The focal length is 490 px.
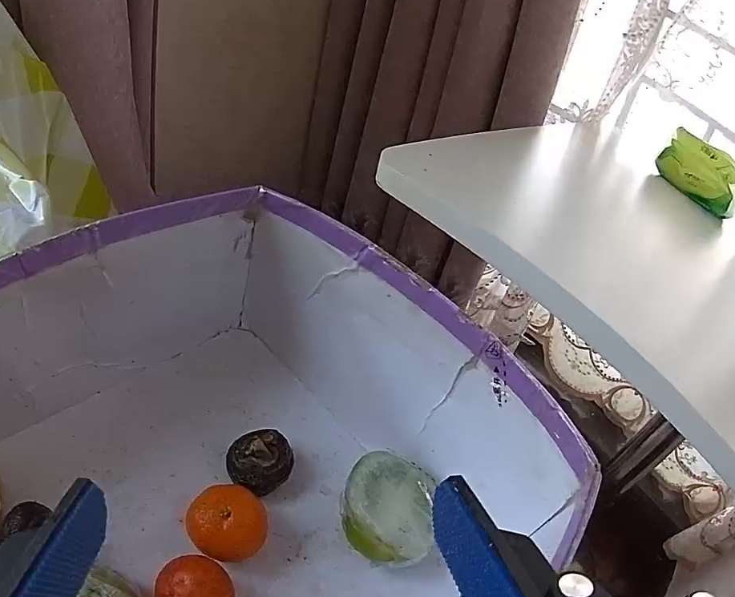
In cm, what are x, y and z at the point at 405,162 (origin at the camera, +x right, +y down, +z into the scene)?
(2.9, -9.5, 33.8)

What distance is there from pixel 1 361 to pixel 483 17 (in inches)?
24.38

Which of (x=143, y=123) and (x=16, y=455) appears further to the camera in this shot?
(x=143, y=123)

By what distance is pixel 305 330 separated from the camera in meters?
0.314

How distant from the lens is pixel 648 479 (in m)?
0.941

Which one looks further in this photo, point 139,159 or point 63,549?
point 139,159

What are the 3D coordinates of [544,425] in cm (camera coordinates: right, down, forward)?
(8.4, 5.6, 21.5)

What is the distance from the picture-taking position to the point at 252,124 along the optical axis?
0.738 metres

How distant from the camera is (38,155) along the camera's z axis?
1.035 feet

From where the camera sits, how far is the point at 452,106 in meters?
0.626

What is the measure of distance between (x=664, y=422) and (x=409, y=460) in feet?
1.570

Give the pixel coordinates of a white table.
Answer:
(571, 227)

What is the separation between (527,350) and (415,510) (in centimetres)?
96.8

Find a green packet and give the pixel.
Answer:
(698, 170)

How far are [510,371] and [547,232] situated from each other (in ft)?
0.432

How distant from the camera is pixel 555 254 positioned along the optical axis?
29.7cm

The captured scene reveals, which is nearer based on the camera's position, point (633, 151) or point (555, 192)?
point (555, 192)

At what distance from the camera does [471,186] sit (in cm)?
33.7

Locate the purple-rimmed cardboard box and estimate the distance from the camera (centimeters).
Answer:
(430, 300), 25.1 centimeters

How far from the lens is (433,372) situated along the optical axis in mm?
261
